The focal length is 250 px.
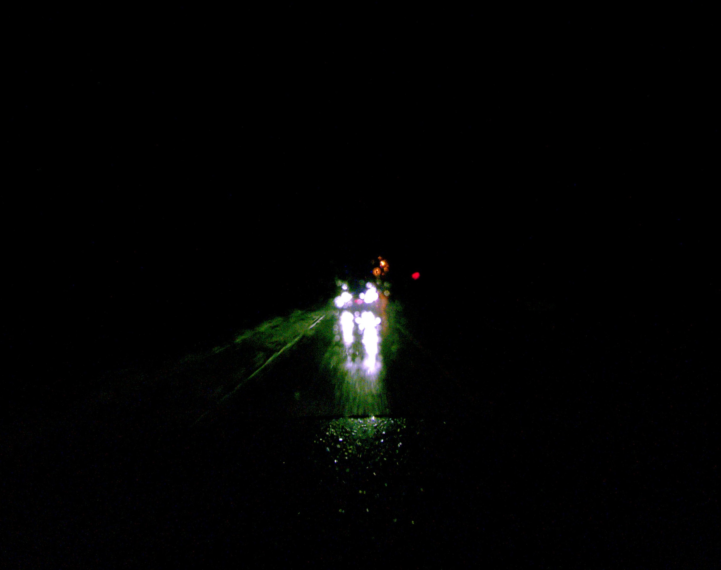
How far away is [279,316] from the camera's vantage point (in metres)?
11.9

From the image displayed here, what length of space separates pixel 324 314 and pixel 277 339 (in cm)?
635

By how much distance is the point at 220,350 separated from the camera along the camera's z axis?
589cm

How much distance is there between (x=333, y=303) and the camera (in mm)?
20481

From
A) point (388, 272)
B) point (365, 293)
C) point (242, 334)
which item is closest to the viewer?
point (242, 334)

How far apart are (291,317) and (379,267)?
61.5 metres

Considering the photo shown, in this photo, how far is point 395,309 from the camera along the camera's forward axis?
55.8 feet

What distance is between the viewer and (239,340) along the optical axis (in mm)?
6925

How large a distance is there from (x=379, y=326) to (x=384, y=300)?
17016 millimetres

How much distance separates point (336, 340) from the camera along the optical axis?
25.0 feet

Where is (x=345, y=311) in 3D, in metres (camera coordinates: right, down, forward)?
(-1.05, 1.50, 16.32)

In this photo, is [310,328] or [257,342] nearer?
[257,342]

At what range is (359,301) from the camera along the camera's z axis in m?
16.7

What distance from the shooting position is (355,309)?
17.1 m

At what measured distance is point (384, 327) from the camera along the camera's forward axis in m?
9.75

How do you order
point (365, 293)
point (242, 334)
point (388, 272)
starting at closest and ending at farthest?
point (242, 334), point (365, 293), point (388, 272)

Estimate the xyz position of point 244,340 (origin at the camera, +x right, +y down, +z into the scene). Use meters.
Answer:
(-3.26, 1.47, 7.04)

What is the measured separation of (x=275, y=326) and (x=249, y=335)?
1.76m

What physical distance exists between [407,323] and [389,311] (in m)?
4.42

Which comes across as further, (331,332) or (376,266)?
(376,266)

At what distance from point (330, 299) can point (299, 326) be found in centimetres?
1521

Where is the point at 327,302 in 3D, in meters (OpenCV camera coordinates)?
(-2.91, 1.27, 21.49)

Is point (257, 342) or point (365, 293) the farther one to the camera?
point (365, 293)
